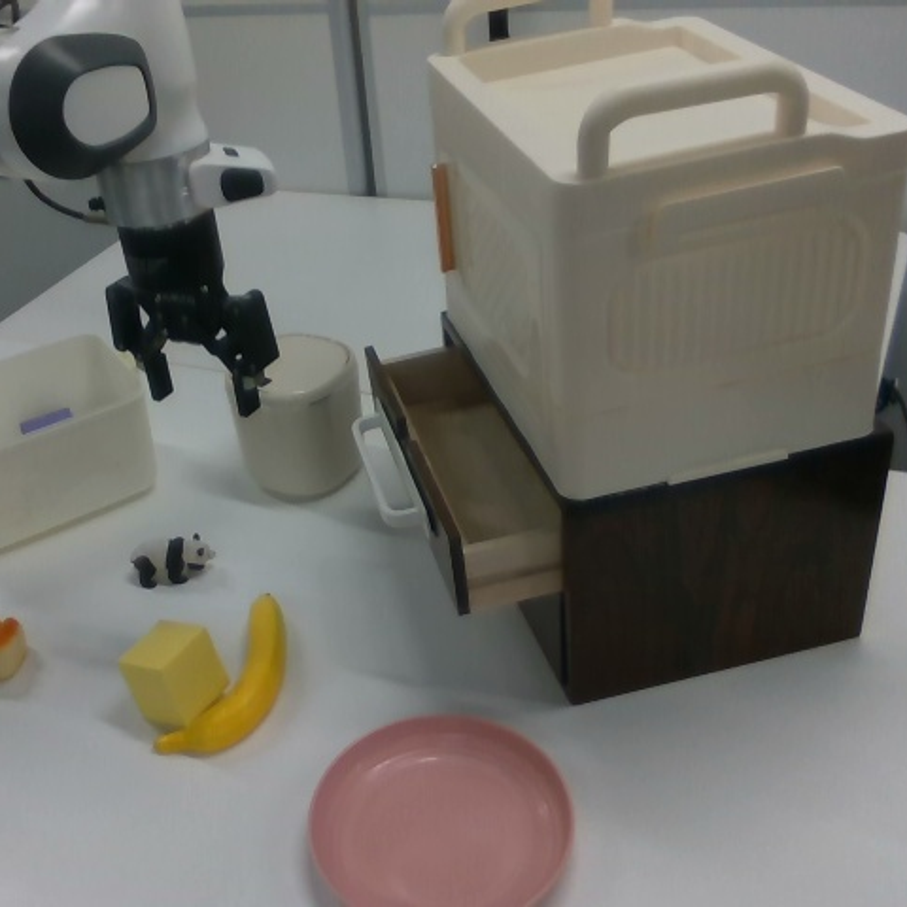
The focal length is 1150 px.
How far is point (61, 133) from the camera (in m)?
0.720
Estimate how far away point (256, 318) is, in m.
0.877
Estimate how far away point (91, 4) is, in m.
0.742
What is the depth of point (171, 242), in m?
0.845
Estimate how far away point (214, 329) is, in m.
0.897
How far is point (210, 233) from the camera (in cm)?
86.5
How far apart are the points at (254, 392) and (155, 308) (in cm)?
10.1
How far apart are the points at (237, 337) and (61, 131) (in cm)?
23.6
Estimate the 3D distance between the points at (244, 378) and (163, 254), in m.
0.119
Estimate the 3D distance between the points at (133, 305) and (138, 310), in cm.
1.9
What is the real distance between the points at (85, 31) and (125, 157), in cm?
10.4
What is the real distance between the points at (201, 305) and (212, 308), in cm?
1.1
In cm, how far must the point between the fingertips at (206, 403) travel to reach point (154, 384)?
4.8
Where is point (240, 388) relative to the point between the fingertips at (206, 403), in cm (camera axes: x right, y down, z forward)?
3.2, -1.0, -4.5
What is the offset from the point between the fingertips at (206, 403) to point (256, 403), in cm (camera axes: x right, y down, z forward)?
4.3, 0.2, -3.6
